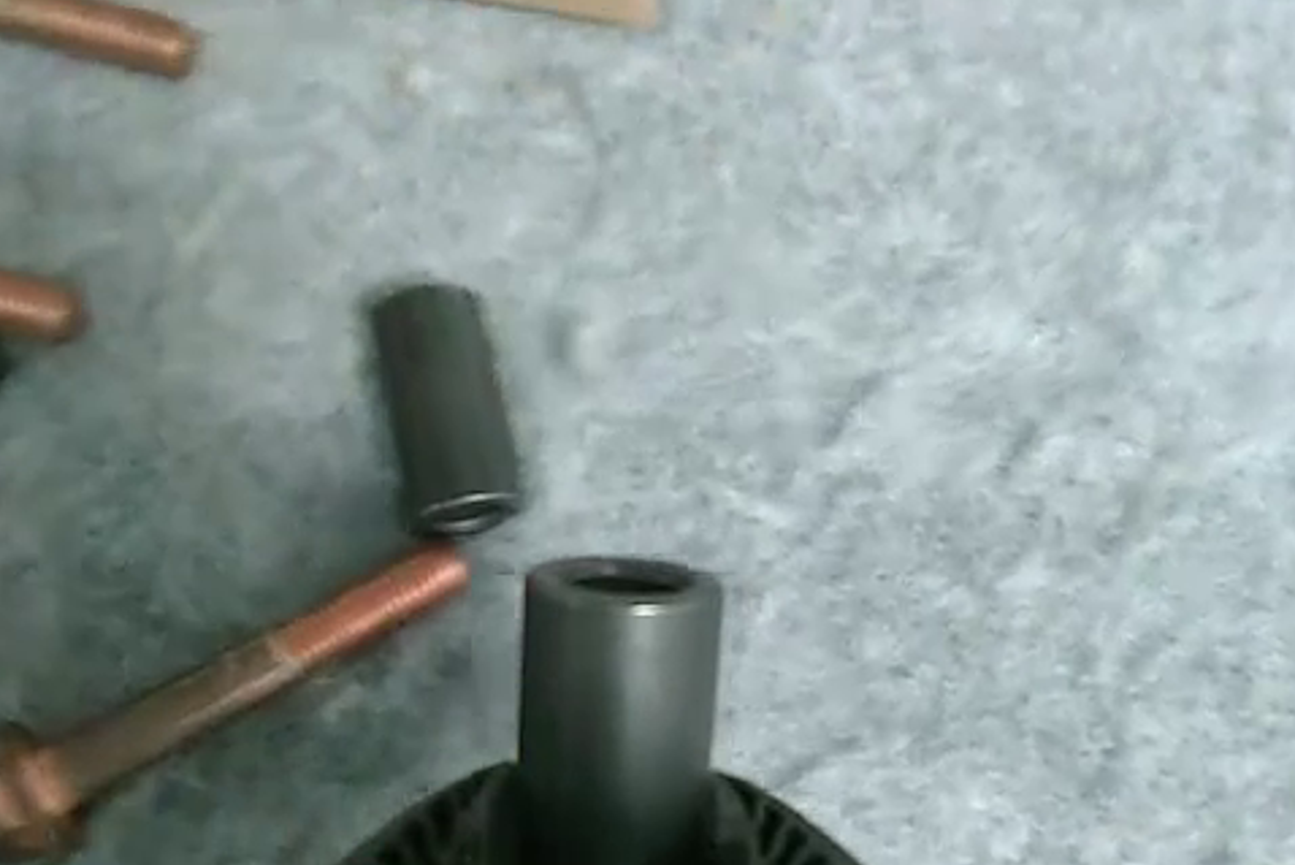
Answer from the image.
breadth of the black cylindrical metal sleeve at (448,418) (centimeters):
1.7
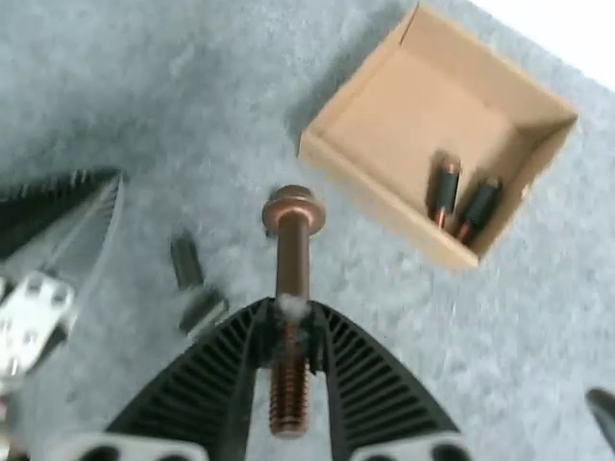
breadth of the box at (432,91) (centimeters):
15.1
